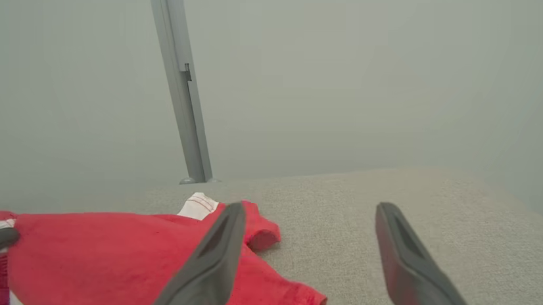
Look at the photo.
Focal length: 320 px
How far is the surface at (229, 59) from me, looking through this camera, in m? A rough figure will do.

0.70

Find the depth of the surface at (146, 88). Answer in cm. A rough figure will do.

74

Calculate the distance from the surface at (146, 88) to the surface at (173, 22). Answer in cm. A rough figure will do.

15

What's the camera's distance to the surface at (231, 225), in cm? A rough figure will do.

9

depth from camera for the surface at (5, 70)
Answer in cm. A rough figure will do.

72

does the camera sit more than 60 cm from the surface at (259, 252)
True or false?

false

